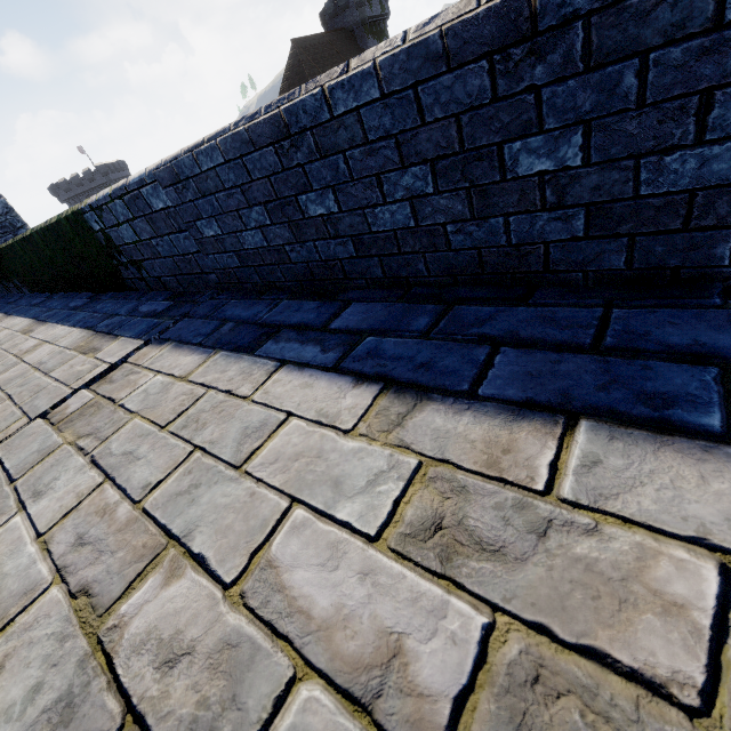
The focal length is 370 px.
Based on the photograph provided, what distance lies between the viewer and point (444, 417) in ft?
3.99

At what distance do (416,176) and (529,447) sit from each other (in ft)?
4.00

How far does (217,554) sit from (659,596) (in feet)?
3.46

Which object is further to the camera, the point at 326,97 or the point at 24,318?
the point at 24,318

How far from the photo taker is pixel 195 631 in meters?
0.92

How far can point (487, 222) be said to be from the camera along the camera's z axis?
155 centimetres

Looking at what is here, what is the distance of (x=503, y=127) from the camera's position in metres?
1.30

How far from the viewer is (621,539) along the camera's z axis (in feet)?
2.55

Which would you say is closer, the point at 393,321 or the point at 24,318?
the point at 393,321

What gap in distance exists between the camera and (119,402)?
2141mm

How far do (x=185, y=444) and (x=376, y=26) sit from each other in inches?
2782

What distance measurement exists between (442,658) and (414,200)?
5.36 ft

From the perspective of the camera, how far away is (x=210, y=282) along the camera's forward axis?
324 cm

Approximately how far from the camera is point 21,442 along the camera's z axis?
2123mm

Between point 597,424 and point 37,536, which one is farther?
point 37,536

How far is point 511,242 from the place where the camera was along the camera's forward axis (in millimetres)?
1550

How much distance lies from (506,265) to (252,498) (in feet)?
4.58

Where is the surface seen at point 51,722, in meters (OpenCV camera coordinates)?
(-0.74, 0.84, 0.86)

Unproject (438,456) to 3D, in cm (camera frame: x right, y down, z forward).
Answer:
(22, 27, 111)

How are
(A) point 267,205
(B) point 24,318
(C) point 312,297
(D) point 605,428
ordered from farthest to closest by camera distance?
(B) point 24,318
(C) point 312,297
(A) point 267,205
(D) point 605,428

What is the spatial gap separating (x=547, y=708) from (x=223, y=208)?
2.77 meters

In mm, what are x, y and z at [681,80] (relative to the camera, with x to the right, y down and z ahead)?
(868, -783, 1005)

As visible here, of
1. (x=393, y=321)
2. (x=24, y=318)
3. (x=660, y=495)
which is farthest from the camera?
(x=24, y=318)
